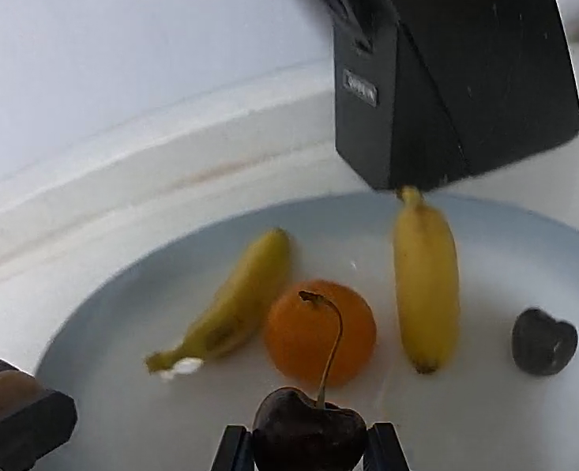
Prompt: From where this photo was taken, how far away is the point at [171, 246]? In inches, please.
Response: Roughly 11.1 in from the viewpoint.

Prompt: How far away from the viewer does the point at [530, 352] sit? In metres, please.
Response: Looks like 0.182 m.

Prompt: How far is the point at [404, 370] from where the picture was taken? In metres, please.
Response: About 0.206 m from the camera.

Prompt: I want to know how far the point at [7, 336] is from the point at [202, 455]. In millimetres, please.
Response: It comes to 192 mm.

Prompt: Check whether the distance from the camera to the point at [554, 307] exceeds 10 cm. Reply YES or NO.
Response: YES

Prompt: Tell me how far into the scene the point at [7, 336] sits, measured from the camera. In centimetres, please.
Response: Approximately 29.6 cm.

